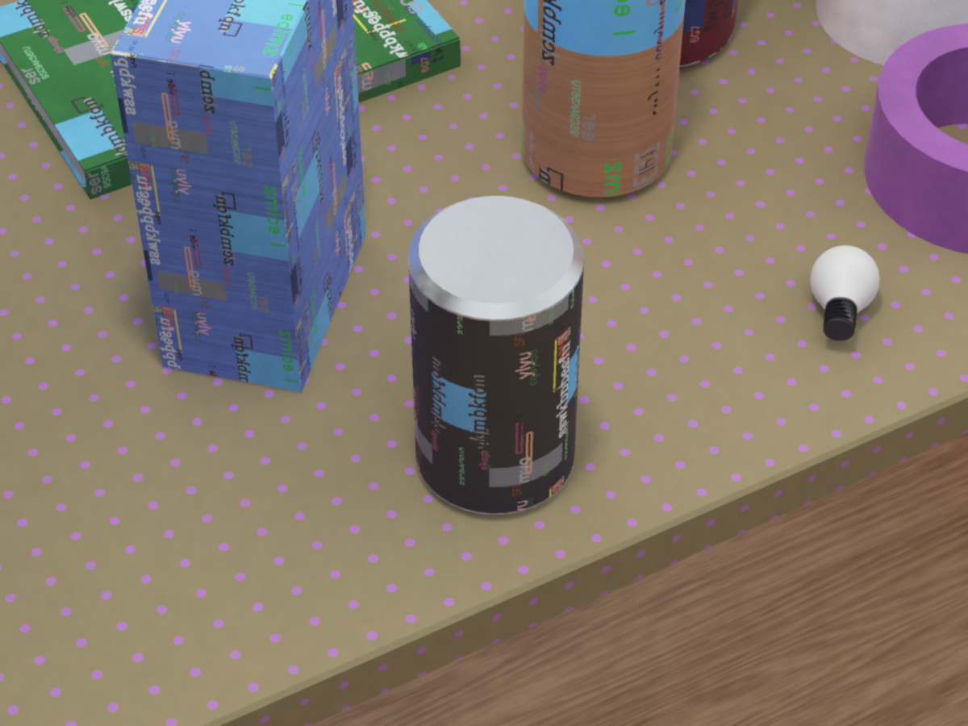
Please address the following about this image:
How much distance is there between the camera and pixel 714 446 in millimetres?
869

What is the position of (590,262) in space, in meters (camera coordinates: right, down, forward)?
(0.048, -0.046, 0.944)

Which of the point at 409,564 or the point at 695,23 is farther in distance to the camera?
the point at 695,23

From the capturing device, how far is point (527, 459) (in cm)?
81.8

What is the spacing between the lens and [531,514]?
84.5 cm

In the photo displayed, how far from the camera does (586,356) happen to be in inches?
35.60

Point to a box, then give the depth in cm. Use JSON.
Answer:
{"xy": [244, 177], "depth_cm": 80.3}

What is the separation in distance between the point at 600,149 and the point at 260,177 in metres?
0.20

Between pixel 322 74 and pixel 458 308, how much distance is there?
0.13 meters

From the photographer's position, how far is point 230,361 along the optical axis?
886 mm

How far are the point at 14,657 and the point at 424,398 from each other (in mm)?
187

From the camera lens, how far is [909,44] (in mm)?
975

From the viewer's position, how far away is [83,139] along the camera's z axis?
3.199ft

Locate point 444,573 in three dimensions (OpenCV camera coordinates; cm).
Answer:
(-1.6, 8.4, 82.4)

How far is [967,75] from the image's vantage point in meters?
0.99

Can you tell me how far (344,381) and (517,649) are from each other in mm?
792

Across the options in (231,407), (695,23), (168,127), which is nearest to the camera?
(168,127)

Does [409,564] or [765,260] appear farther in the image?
[765,260]
